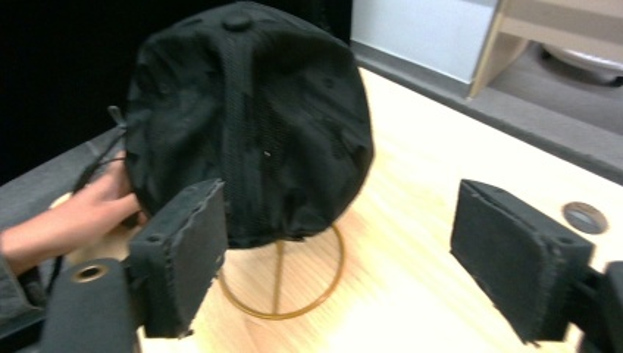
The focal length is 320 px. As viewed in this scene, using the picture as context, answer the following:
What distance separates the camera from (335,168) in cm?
21.3

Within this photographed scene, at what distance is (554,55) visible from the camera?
1.58 meters

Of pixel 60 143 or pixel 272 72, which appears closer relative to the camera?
pixel 272 72

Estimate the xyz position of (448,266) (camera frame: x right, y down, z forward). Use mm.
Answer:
(162, 106, 373)

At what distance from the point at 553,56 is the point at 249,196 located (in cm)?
214.3

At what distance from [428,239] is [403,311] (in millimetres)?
99

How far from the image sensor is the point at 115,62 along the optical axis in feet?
4.21

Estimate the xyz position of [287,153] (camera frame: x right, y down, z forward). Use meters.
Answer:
(-0.015, -0.014, 0.206)

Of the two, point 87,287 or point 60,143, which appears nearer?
point 87,287

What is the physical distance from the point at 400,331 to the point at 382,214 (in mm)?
149

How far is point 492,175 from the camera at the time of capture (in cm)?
46.0

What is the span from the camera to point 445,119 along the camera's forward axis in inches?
21.57

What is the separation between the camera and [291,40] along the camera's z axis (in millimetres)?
195

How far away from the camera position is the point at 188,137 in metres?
0.19

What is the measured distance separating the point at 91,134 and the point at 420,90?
1575mm

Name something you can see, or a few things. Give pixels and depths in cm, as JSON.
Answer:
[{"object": "cap", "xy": [250, 125], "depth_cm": 16.9}, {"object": "disc", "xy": [585, 215], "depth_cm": 40.6}, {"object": "stand", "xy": [276, 315], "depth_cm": 34.9}]

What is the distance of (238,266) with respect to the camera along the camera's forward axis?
1.290 ft

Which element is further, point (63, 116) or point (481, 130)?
point (63, 116)
